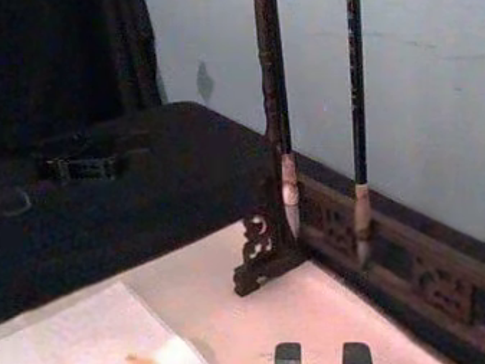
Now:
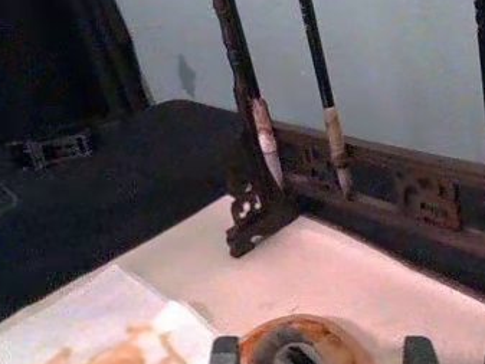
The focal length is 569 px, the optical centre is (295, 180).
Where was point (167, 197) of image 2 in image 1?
[176, 215]
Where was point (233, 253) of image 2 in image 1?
[238, 292]
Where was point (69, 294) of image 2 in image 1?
[72, 307]
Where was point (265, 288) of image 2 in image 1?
[268, 336]
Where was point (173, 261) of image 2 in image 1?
[178, 288]
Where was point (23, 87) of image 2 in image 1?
[40, 67]
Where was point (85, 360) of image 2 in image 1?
out of view
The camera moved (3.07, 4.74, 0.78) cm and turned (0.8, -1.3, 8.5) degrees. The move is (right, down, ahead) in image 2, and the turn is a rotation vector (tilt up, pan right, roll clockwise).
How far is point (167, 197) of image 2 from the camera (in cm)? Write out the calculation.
Same point in image 1: (176, 215)
Lens distortion: small
With the camera's turn undone = (176, 215) rotated by (-0.8, 1.3, -8.5) degrees = (196, 239)
Shift in y = 239 − 197 = 42 px
Pixels from centre = 239 − 180 = 59 px
Depth = (focal length × move down − pixels from centre × move ahead) ÷ shift = (569 × 4.74 − 59 × 0.78) ÷ 42 = (2697.06 − 46.02) ÷ 42 = 2651.04 ÷ 42 = 63.1 cm
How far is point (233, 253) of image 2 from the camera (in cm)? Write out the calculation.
Same point in image 1: (238, 292)
Lens distortion: small
With the camera's turn undone = (238, 292) rotated by (-0.8, 1.3, -8.5) degrees = (269, 306)
Shift in y = 306 − 253 = 53 px
Pixels from centre = 306 − 180 = 126 px
Depth = (focal length × move down − pixels from centre × move ahead) ÷ shift = (569 × 4.74 − 126 × 0.78) ÷ 53 = (2697.06 − 98.28) ÷ 53 = 2598.78 ÷ 53 = 49.0 cm
